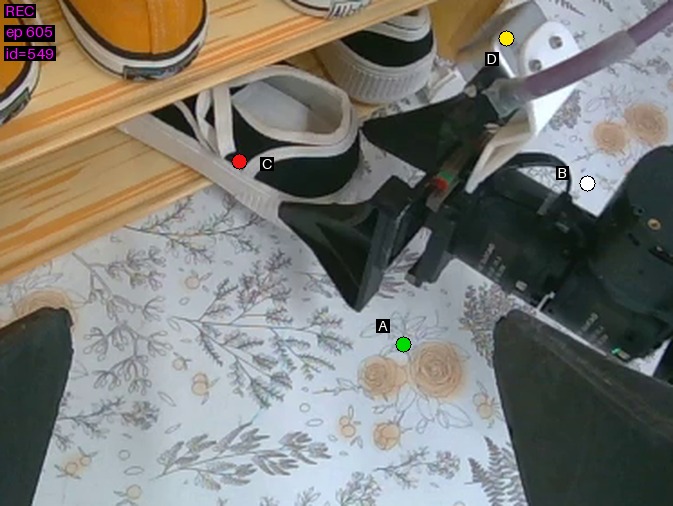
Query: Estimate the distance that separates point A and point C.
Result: Looks like 171 millimetres.
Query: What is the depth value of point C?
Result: 422 millimetres from the camera.
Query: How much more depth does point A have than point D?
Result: It's 194 millimetres deeper.
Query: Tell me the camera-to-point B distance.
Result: Depth: 565 millimetres.
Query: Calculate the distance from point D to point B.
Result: Straight line: 300 millimetres.
